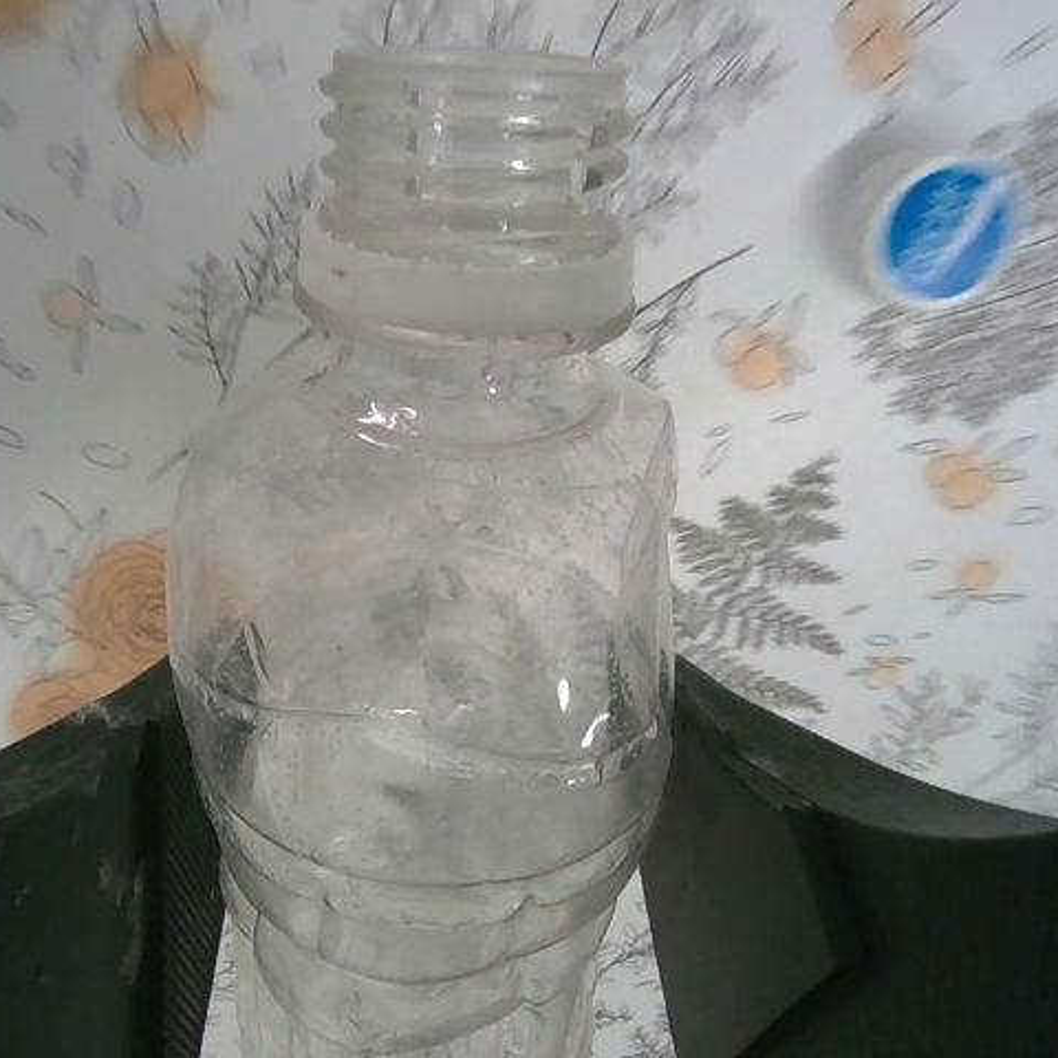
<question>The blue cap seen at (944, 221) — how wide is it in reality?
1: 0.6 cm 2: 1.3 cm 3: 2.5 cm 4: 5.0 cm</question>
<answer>3</answer>
